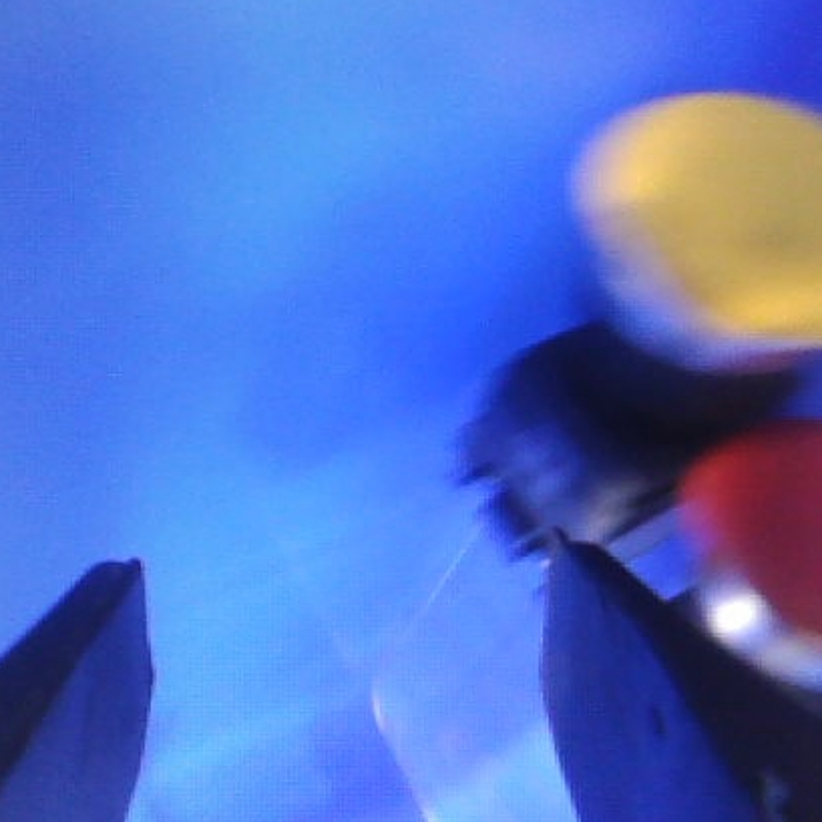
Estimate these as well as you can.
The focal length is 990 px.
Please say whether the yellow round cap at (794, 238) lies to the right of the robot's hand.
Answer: yep
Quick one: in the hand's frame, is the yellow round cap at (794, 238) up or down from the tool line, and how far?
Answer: up by 39 mm
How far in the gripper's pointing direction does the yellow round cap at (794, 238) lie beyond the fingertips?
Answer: 33 mm
